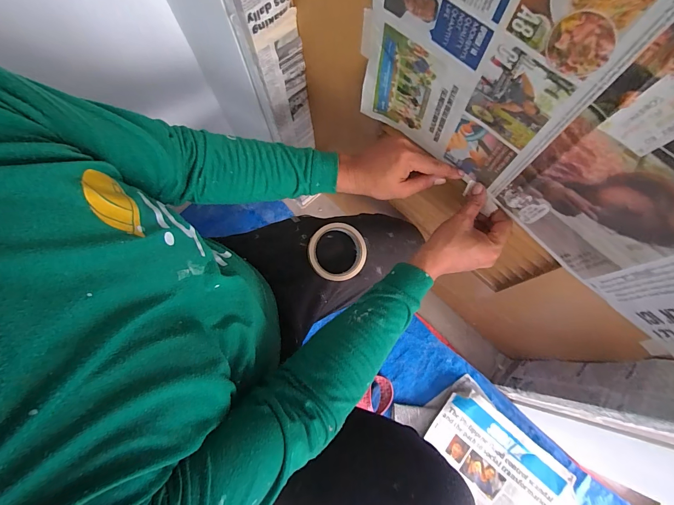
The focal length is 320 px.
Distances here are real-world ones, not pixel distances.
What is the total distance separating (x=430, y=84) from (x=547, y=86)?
131 millimetres

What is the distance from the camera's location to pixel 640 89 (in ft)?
0.763

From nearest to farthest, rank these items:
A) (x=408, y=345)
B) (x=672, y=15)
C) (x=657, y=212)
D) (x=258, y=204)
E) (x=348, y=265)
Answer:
1. (x=672, y=15)
2. (x=657, y=212)
3. (x=348, y=265)
4. (x=408, y=345)
5. (x=258, y=204)

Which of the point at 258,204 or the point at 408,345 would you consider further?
the point at 258,204

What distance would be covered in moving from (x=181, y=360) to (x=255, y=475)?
119mm

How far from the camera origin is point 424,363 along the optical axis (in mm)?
844

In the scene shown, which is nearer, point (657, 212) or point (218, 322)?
point (657, 212)

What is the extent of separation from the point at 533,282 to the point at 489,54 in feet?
1.190

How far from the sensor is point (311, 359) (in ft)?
1.323

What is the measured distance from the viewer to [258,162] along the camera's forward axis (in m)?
0.447

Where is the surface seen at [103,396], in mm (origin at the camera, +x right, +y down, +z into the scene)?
(-148, 92, 207)

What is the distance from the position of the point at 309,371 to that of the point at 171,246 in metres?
0.209

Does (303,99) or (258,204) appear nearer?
(303,99)

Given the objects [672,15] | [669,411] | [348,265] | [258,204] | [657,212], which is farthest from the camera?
[258,204]

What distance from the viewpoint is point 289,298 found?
55.6 cm

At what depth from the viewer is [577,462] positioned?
720 millimetres

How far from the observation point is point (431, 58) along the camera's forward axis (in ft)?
1.154

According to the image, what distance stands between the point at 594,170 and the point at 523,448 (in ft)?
2.416

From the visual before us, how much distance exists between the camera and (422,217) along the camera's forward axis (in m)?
0.645

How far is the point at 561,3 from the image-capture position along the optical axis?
0.232 m

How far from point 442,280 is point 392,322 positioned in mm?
378

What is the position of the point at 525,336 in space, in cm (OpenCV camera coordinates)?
(38.1, 16.9, 65.8)

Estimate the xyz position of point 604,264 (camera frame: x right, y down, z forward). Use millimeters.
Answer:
(310, 14, 376)
